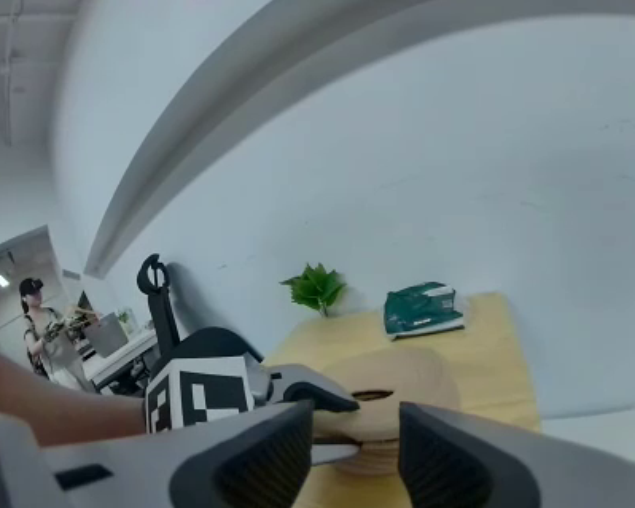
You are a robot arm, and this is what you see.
What distance separates the box at <371, 456> from the camera?
Options: 10 cm | 21 cm
21 cm
Give the depth of the surface at <440, 398> relative to the camera.
Options: 22 cm | 54 cm | 34 cm
22 cm
in the picture how much farther away the surface at <231, 97> is than the surface at <393, 387>
Options: 24 cm | 42 cm
42 cm
Give me the depth of the surface at <530, 228>.
Options: 151 cm | 21 cm | 40 cm | 78 cm
40 cm
What depth would a depth sensor at the camera report for the surface at <311, 137>?
Options: 60 cm | 116 cm
60 cm
In this picture, how far from the camera is the surface at <430, 236>?
Options: 16 cm | 29 cm | 96 cm | 52 cm
52 cm
Tell me the distance between the camera and the surface at <546, 217>.
Options: 102 cm | 169 cm | 38 cm | 62 cm
38 cm
